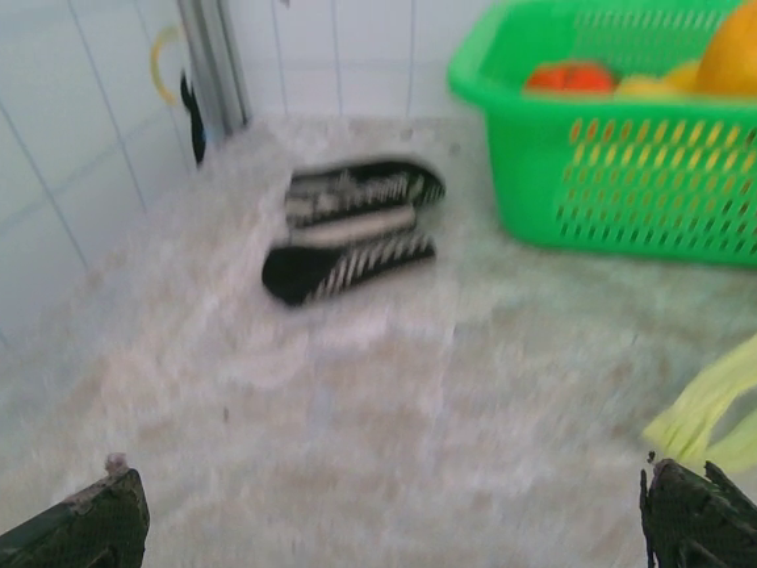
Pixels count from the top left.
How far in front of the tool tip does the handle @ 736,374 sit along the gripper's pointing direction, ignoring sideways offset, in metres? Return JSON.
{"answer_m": 0.078}
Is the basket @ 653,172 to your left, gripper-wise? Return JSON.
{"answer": false}
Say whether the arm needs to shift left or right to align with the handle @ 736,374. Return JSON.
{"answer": "right"}
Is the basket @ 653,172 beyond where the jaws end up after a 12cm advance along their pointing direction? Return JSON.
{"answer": true}
